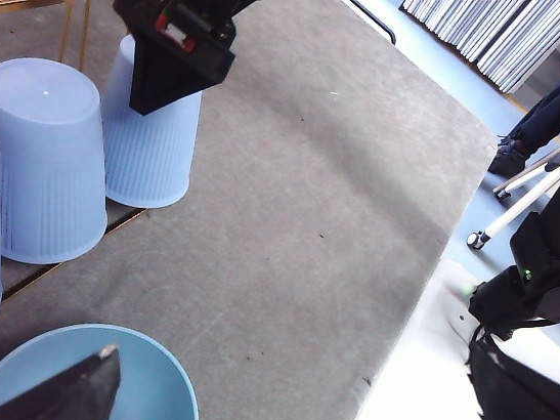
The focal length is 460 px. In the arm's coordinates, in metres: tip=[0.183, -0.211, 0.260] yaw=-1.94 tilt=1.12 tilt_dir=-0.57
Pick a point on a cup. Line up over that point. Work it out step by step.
Cup: at (147, 143)
Where the gripper would land: below the image
Offset right in the image ≈ -0.064 m
Offset up in the image ≈ 0.216 m
Image right, in the arm's axes = (cos(yaw), sin(yaw)) = (cos(-1.94), sin(-1.94)) = (-0.361, -0.933)
Image up, in the arm's axes = (-sin(yaw), cos(yaw)) = (0.933, -0.361)
Move = offset right * image right + offset up * image up = -0.064 * (-0.361, -0.933) + 0.216 * (0.933, -0.361) = (0.225, -0.018) m
New position = tip + move = (0.183, -0.211) + (0.225, -0.018) = (0.408, -0.229) m
Distance to move = sqrt(0.225^2 + (-0.018)^2) = 0.226 m
Lined up before moving (within 0.02 m)? 0.226 >= 0.02, so no
